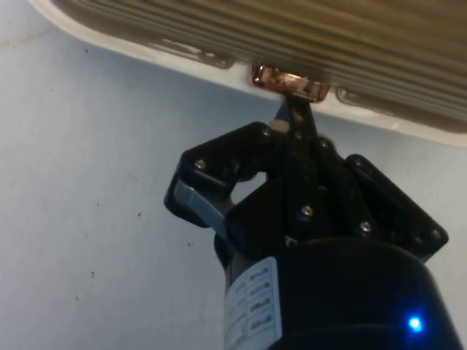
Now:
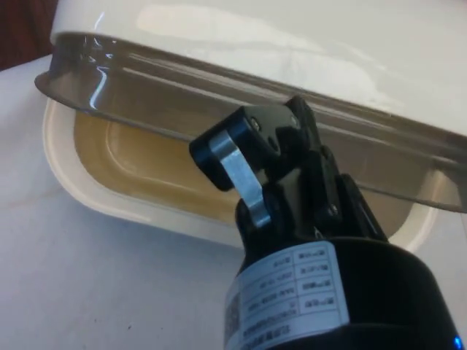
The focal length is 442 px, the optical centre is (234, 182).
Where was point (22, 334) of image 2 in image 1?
[11, 216]
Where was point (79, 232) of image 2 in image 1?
[70, 92]
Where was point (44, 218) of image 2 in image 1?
[24, 71]
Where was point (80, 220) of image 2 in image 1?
[71, 76]
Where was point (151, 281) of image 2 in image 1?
[165, 160]
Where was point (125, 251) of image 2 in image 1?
[130, 120]
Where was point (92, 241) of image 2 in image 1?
[88, 105]
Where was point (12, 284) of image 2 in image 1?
out of view
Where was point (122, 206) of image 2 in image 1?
[116, 38]
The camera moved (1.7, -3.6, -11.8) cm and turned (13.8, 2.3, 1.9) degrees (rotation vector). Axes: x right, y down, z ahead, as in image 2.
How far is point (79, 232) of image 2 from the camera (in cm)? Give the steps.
Match in image 1: (70, 92)
Lens distortion: small
With the camera's turn undone = (70, 92) rotated by (-13.8, -2.3, -1.9) degrees = (51, 205)
Disparity in x = 51 − 79 = -28 px
Pixels from centre = 51 − 234 = -183 px
Depth = (focal length × move right − pixels from centre × move ahead) ÷ disparity = (442 × 1.7 − (-183) × (-11.8)) ÷ (-28) = (751.4 − 2159.4) ÷ (-28) = -1408 ÷ (-28) = 50.3 cm
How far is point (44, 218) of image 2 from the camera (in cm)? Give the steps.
Match in image 1: (24, 71)
Lens distortion: small
With the camera's turn undone = (24, 71) rotated by (-13.8, -2.3, -1.9) degrees = (6, 186)
Disparity in x = 6 − 44 = -38 px
Pixels from centre = 6 − 234 = -228 px
Depth = (focal length × move right − pixels from centre × move ahead) ÷ disparity = (442 × 1.7 − (-228) × (-11.8)) ÷ (-38) = (751.4 − 2690.4) ÷ (-38) = -1939 ÷ (-38) = 51.0 cm
